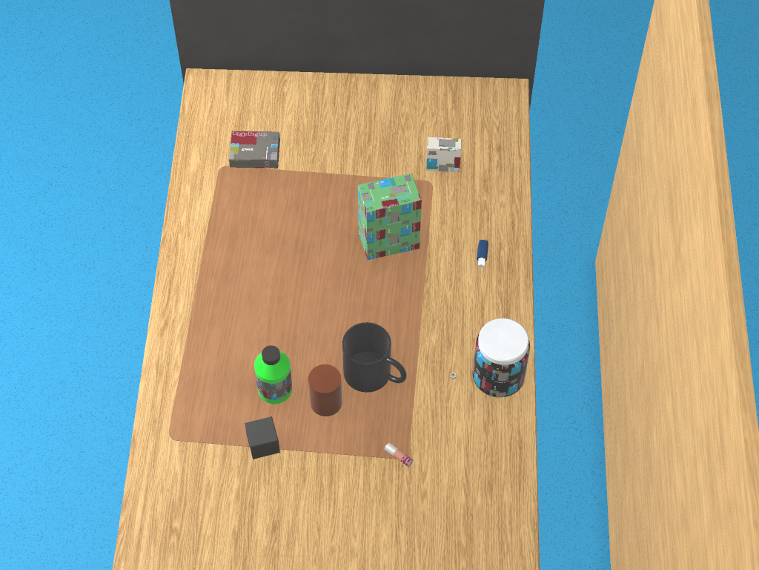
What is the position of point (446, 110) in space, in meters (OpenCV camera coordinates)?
(0.130, -0.337, 2.792)

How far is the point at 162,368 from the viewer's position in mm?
2480

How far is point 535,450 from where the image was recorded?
94.32 inches

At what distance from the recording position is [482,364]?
2.382m

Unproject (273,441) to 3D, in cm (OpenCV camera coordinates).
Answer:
(-17.3, 25.4, 235.3)

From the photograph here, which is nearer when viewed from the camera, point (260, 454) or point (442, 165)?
point (260, 454)

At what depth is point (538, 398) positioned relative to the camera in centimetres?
319.8

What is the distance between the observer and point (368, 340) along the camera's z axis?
8.076ft

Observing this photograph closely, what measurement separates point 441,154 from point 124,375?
38.97 inches

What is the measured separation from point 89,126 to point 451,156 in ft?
4.217

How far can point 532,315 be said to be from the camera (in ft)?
8.329

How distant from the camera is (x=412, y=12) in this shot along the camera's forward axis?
106.00 inches

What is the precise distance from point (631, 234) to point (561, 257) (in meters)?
0.549

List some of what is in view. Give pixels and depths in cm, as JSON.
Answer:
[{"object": "plug", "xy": [482, 252], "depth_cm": 259.7}, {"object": "jar", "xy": [501, 358], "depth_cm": 235.0}]

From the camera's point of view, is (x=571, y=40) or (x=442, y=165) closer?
(x=442, y=165)

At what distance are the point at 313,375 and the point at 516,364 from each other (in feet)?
1.095

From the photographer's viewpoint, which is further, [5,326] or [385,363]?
[5,326]

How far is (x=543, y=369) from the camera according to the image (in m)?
3.237
